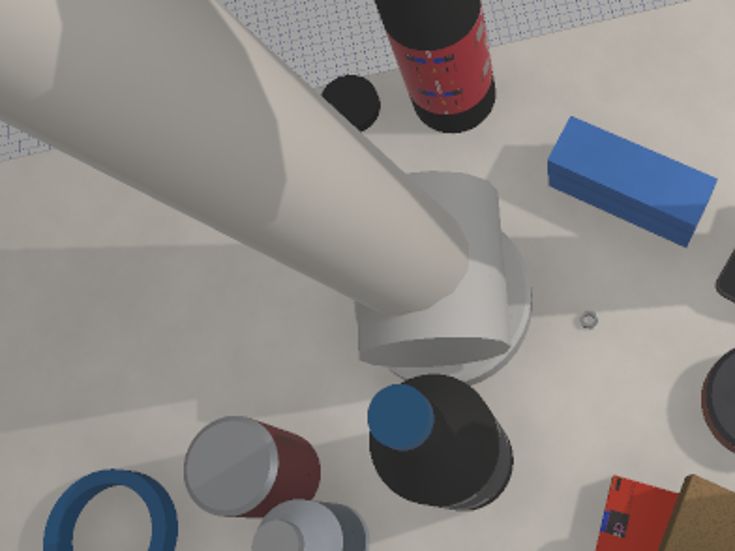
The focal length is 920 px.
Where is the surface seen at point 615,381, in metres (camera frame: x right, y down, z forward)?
(0.198, 0.084, 0.720)

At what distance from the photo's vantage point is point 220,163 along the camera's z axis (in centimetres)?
37.7

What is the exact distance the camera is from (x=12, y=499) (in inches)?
31.53

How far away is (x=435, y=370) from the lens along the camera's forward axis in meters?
0.718

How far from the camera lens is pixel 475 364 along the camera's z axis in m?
0.713

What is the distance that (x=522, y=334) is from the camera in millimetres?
717

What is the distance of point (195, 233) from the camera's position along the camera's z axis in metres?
0.831

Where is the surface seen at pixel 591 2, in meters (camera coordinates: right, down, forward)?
(0.376, -0.457, 1.481)

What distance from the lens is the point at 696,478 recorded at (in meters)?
0.622

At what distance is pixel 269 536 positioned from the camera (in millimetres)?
597

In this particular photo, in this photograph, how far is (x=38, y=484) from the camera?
2.623 feet
